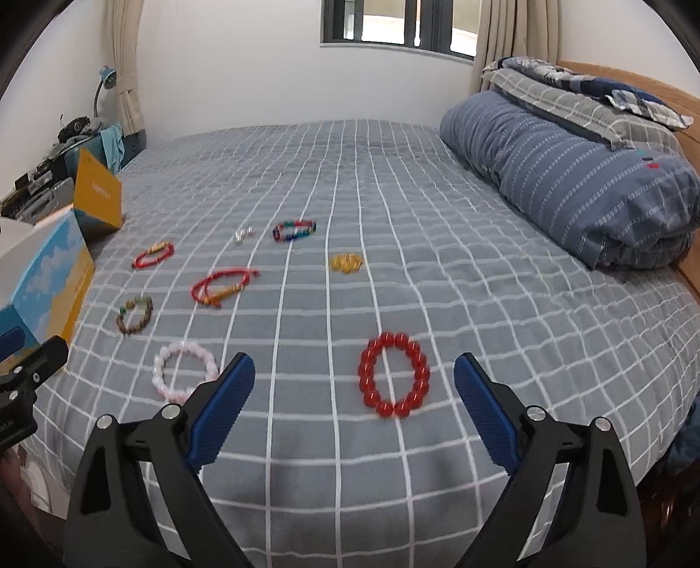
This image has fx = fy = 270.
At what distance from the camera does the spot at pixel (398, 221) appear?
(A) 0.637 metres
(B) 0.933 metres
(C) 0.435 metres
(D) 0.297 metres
(C) 0.435 metres
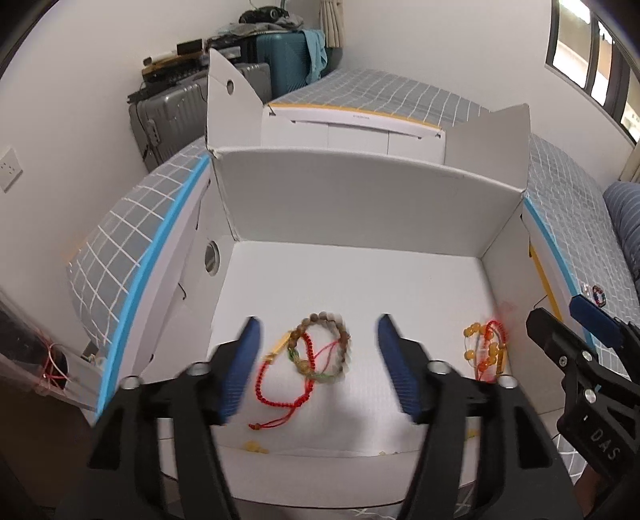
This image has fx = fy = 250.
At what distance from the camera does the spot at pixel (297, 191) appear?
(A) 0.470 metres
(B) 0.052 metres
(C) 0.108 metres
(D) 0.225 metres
(D) 0.225 metres
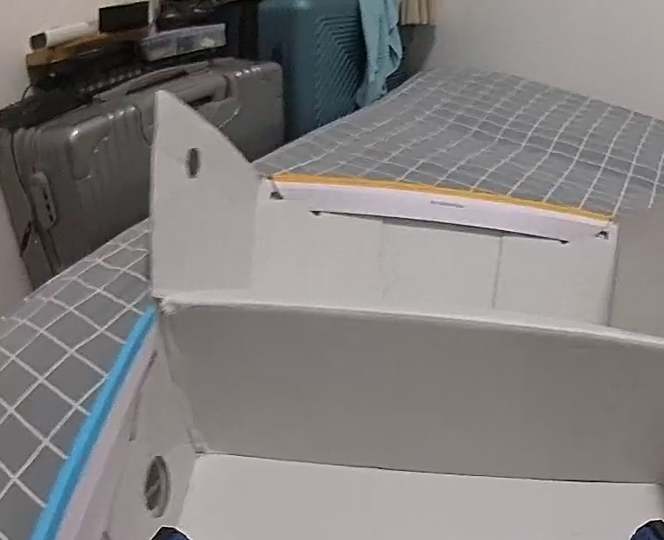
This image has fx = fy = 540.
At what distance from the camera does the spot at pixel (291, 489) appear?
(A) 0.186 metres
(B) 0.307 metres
(B) 0.307 metres
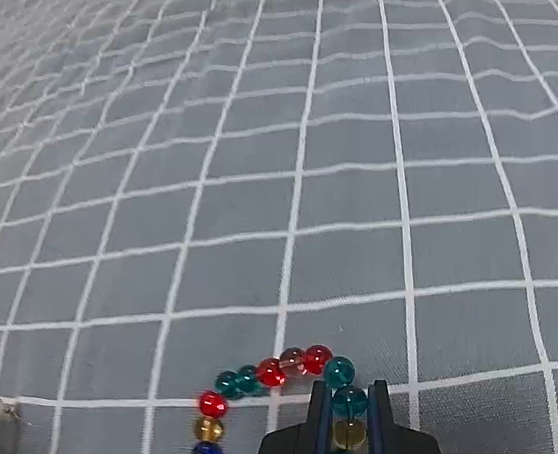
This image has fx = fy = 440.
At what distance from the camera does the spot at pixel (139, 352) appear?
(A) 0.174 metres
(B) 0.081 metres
(A) 0.174 metres
